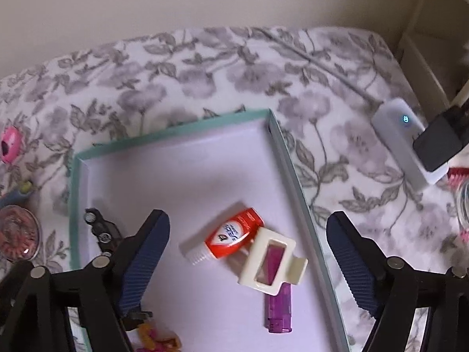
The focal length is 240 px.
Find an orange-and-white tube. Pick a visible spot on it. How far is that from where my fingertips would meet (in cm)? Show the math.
Where the fingertips would meet: pixel (248, 213), depth: about 12.9 cm
Orange-and-white tube: pixel (238, 231), depth: about 19.7 cm
Ahead = object depth - fingertip depth = 19.7 - 12.9 = 6.8 cm
Right of the fingertips: about -0.8 cm
Down from the fingertips: about 3.5 cm
Distance = sqrt(ahead^2 + right^2 + down^2) = sqrt(6.8^2 + (-0.8)^2 + 3.5^2) = 7.7 cm
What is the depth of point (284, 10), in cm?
37.7
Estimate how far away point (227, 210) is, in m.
0.227
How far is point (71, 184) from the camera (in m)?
0.208
